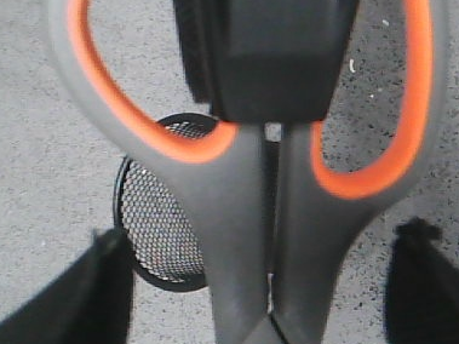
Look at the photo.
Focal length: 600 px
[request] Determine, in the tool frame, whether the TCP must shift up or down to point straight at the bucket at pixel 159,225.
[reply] Down.
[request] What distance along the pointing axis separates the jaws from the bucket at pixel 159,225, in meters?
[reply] 0.194 meters.
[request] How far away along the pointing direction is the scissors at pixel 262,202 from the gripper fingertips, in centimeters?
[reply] 1.2 centimeters.
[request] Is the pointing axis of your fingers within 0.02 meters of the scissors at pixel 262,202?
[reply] Yes.
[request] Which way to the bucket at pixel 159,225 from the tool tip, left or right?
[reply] Left.
